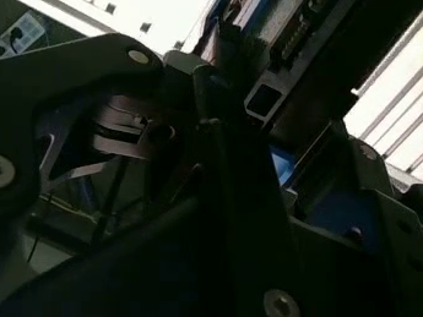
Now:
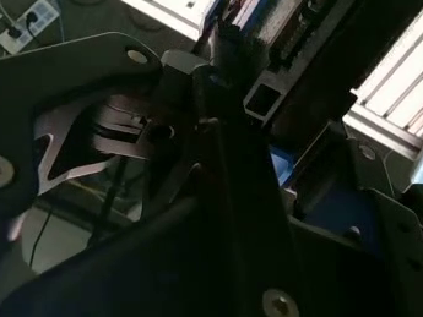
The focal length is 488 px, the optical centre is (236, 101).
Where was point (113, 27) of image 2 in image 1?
hidden
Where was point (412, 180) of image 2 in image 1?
out of view
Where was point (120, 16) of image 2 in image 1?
hidden
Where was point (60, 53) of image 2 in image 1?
on the gripper
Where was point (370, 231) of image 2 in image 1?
on the gripper
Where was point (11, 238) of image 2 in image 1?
on the gripper
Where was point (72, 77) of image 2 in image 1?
on the gripper
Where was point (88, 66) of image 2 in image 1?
on the gripper
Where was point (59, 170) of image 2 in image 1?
on the gripper
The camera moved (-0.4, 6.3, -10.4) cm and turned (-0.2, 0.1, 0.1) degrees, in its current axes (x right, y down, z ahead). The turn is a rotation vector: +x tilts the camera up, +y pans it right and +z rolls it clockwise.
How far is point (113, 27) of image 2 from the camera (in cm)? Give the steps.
Same point in image 1: hidden, so can't triangulate
Depth ≈ 154.2 cm
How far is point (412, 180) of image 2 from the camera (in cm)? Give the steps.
Same point in image 1: out of view, so can't triangulate
Depth ≈ 70.7 cm
